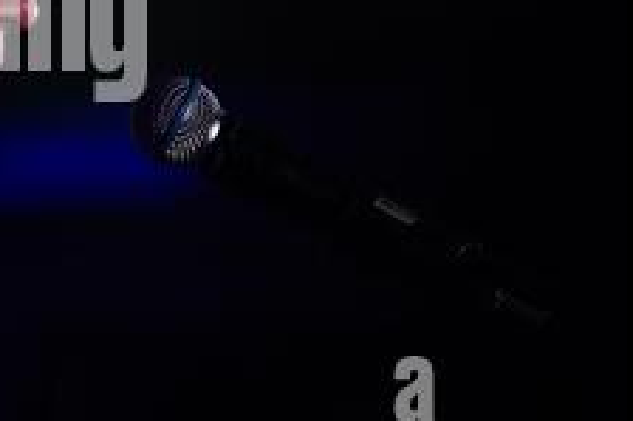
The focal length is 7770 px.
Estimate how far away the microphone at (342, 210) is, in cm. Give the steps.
Edge pixels: (142, 97), (534, 326)
Actual size across the line of sight ~ 24.1 cm
Size in pixels = sqrt((534 - 142)**2 + (326 - 97)**2) = 454 px
Depth = focal length * actual size / size in pixels = 7770 * 24.1 / 454 = 412.5 cm
